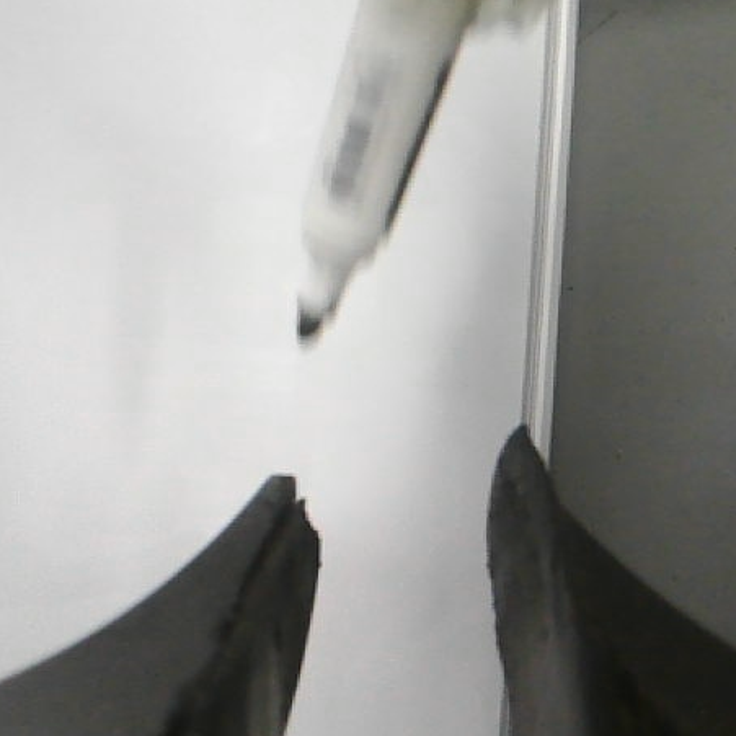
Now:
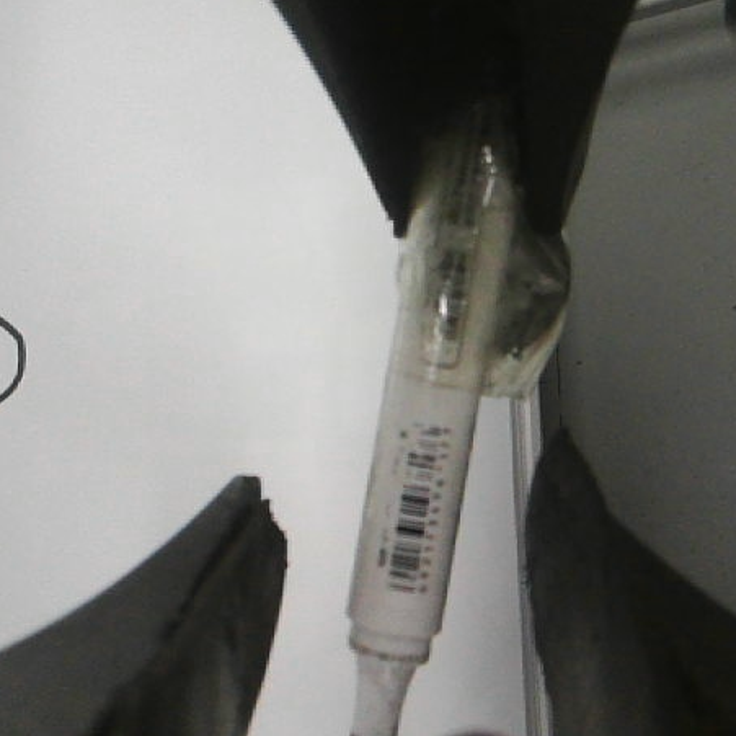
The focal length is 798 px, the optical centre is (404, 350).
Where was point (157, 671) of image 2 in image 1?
on the gripper
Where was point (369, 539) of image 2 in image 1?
moved
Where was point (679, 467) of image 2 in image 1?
[656, 405]
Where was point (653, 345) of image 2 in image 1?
[648, 278]
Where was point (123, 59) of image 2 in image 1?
out of view
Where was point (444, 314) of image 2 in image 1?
moved
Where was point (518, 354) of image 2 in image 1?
moved
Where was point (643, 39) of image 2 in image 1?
out of view
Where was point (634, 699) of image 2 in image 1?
on the gripper
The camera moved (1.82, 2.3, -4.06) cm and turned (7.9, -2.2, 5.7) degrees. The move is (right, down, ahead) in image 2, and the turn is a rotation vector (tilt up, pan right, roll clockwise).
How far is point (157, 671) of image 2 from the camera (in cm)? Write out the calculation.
Same point in image 1: it moves with the camera, so can't triangulate
Estimated depth ≈ 7.0 cm
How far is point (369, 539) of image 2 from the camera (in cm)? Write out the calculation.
Same point in image 1: it moved, so can't triangulate
Estimated depth ≈ 11.1 cm
